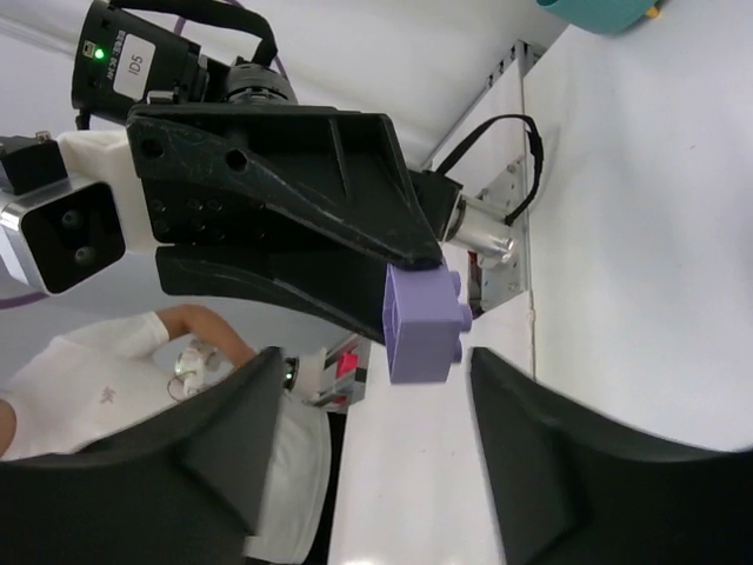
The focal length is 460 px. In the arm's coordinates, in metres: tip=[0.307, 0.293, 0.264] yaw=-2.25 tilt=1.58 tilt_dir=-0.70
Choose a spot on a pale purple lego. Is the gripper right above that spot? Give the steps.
Pale purple lego: pixel (425, 320)
Going straight down, the gripper lands at: (402, 361)
Offset right in the picture ≈ 0.021 m
Offset up in the picture ≈ 0.001 m
Picture right, in the arm's axes = (cos(yaw), sin(yaw)) = (cos(-2.25), sin(-2.25)) = (-0.628, -0.778)
Picture up, in the arm's axes = (-sin(yaw), cos(yaw)) = (0.778, -0.628)
Move = offset right · picture right + offset up · picture up = 0.021 · (-0.628, -0.778) + 0.001 · (0.778, -0.628) = (-0.012, -0.017) m
New position = tip + move = (0.307, 0.293) + (-0.012, -0.017) = (0.295, 0.276) m
Length of the move = √((-0.012)² + (-0.017)²) = 0.021 m
Lined up (within 0.02 m)? 0.021 ≥ 0.02, so no
